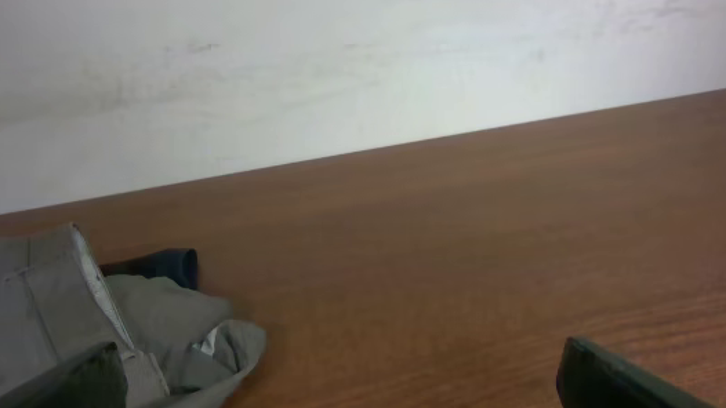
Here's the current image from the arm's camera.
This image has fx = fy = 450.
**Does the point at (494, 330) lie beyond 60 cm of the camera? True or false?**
False

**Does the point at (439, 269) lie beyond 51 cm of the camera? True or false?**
False

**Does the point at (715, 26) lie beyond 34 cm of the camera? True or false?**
True

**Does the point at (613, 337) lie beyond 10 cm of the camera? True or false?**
True

